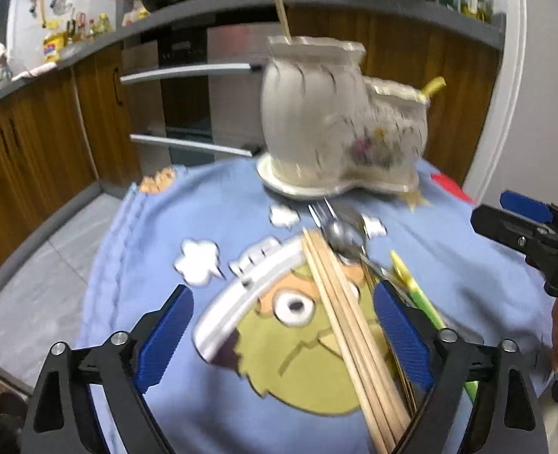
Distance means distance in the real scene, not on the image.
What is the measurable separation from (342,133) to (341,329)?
0.15 meters

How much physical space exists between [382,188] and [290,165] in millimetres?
96

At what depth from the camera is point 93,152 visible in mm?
931

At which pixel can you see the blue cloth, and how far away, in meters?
(219, 416), 0.098 meters

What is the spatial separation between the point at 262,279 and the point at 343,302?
2.27 inches

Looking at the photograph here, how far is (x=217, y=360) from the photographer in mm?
123

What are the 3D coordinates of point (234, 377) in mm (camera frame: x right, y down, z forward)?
(-25, 83, 117)

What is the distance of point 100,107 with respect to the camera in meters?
0.72

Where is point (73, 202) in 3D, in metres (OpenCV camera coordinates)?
(-1.066, -0.116, 0.941)

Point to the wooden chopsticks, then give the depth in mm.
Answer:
[358,339], 134 mm

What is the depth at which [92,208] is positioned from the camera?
1.02m

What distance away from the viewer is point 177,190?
9.16 inches

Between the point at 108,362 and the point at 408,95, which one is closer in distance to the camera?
the point at 108,362

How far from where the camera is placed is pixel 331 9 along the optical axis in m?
0.32

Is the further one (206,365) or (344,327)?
(344,327)

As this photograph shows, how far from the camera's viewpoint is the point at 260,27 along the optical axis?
1.294 ft

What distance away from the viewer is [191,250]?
184 millimetres

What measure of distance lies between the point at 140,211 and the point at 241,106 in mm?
425
